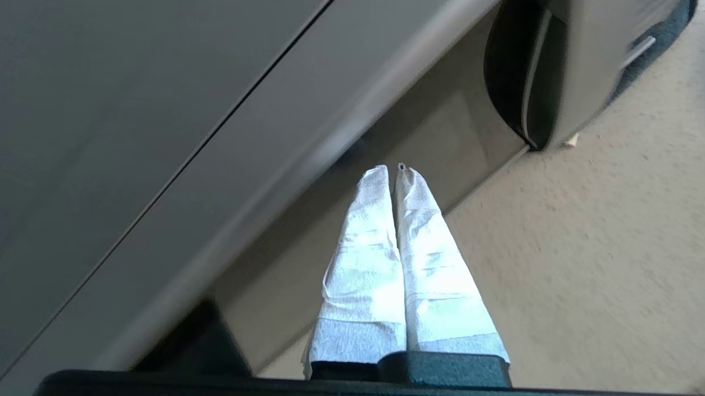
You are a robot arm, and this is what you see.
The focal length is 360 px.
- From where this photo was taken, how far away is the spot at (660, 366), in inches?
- It's about 10.9in away.
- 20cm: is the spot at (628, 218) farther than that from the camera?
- yes
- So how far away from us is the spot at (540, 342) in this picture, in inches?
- Close to 12.2in.
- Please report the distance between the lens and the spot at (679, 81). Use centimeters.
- 28.1cm from the camera.
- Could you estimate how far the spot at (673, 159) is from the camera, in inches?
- Somewhere near 11.0in.
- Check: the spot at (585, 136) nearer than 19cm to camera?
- no
